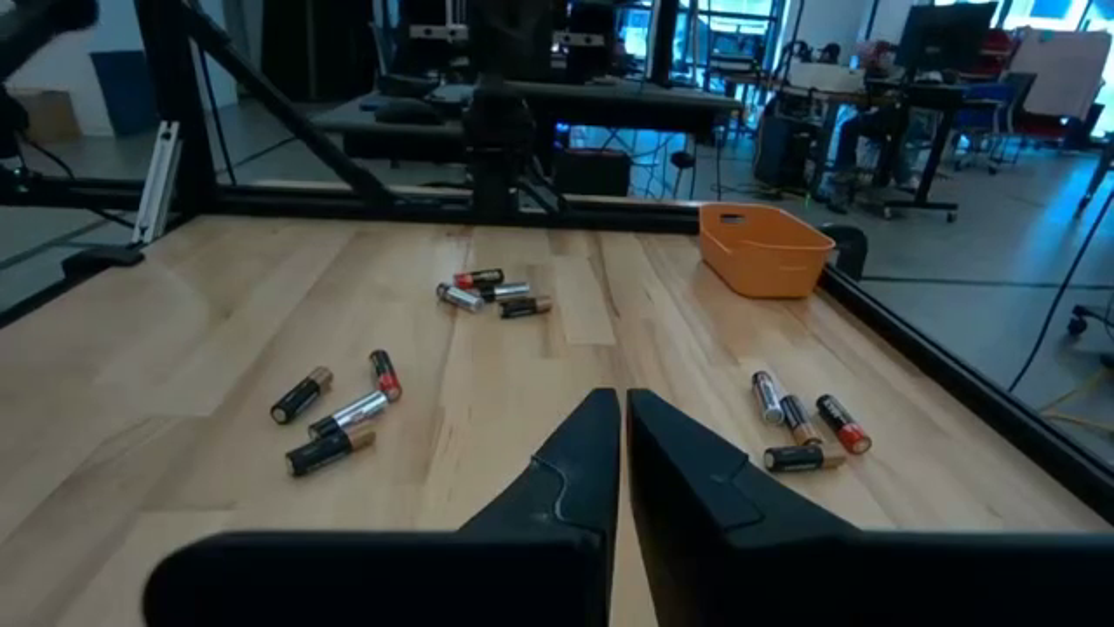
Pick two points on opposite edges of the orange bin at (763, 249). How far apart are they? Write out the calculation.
Real size ≈ 13.3 cm
Edge pixels: (702, 250), (829, 250)
Apparent size = 829 − 702 = 127 px
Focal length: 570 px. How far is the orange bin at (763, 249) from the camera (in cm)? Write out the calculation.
Distance = focal length × real size ÷ apparent size = 570 × 13.3 ÷ 127 = 59.7 cm
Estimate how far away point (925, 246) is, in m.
3.601
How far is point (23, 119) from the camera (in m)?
0.677
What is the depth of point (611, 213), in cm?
75.9
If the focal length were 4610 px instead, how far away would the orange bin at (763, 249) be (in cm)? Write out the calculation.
Distance = focal length × real size ÷ apparent size = 4610 × 13.3 ÷ 127 = 482.8 cm
